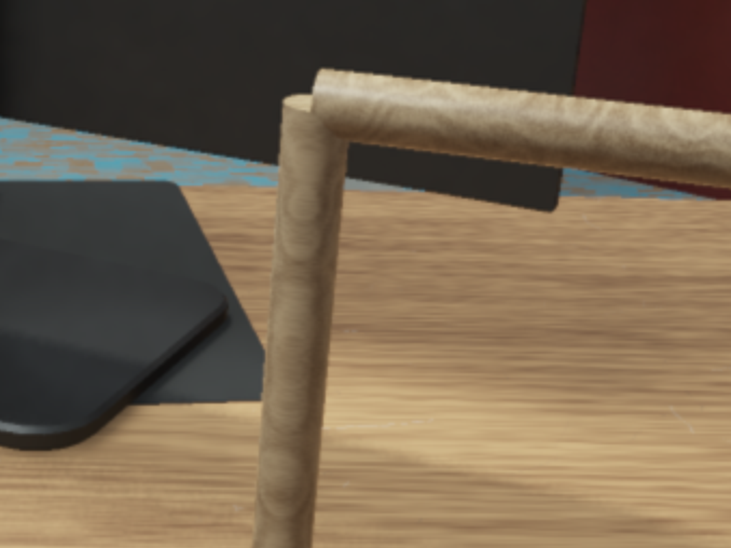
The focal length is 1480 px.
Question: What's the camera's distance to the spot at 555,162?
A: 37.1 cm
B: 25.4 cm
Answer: B

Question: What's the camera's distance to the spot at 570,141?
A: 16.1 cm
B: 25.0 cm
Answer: B

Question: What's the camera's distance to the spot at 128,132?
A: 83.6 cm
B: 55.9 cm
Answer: B

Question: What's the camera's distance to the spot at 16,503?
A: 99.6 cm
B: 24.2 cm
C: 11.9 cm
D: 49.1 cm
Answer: D

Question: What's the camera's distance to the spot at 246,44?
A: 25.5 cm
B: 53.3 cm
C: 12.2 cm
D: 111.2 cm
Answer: B

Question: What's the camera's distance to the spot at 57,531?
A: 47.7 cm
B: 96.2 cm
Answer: A

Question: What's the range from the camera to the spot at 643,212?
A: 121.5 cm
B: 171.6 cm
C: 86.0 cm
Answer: C

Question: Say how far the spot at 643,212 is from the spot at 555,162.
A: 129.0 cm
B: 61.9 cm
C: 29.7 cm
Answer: B

